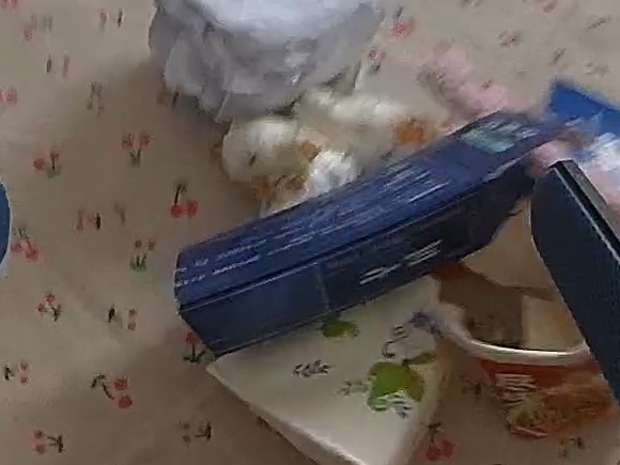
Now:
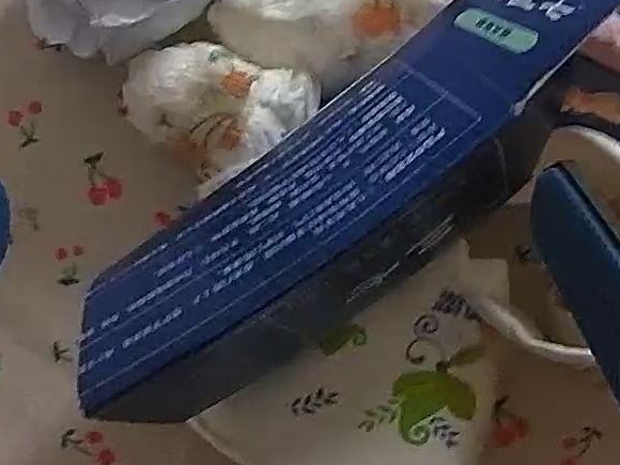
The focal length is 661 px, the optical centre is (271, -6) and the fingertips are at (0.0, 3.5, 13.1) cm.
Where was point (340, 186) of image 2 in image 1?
[372, 206]
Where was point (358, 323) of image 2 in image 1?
[354, 321]
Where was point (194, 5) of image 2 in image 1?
[290, 95]
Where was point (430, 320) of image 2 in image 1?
[404, 329]
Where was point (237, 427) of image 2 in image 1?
[250, 374]
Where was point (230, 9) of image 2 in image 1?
[310, 106]
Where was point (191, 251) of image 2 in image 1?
[265, 233]
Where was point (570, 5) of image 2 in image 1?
[536, 131]
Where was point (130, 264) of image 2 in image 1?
[213, 241]
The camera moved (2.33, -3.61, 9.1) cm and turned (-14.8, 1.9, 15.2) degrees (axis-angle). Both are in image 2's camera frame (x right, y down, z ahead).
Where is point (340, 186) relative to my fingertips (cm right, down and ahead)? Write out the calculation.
In image 1: (372, 206)
Lens distortion: small
Without the rotation = (372, 206) rotated by (14.8, -1.9, -15.2) degrees = (374, 1)
Parallax in y = 1 - 186 = -185 px
Pixels from centre = 1 - (-6) = 7 px
Depth = (focal length * move down - pixels from centre * move ahead) / parallax = (661 * (-3.61) - 7 * 9.1) / (-185) = (-2386.21 - 63.7) / (-185) = -2449.91 / (-185) = 13.2 cm
Right of the camera ~ 1.4 cm
Down from the camera ~ 4.0 cm
From the fingertips = (right, down, depth) - fingertips = (1.4, 4.0, 13.2) - (0.0, 3.5, 13.1) = (1.4, 0.5, 0.1) cm
Between the fingers? yes
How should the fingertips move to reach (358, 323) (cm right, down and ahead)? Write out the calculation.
In image 1: (354, 321)
Lens distortion: significant, but it mostly cancels in the depth
Without the rotation = (354, 321) rotated by (14.8, -1.9, -15.2) degrees = (380, 103)
Parallax in y = 103 - 323 = -220 px
Pixels from centre = 103 - (-6) = 109 px
Depth = (focal length * move down - pixels from centre * move ahead) / parallax = (661 * (-3.61) - 109 * 9.1) / (-220) = (-2386.21 - 991.9) / (-220) = -3378.11 / (-220) = 15.4 cm
Right of the camera ~ 2.3 cm
Down from the camera ~ 8.5 cm
From the fingertips = (right, down, depth) - fingertips = (2.3, 8.5, 15.4) - (0.0, 3.5, 13.1) = (2.3, 5.0, 2.3) cm
Between the fingers? no
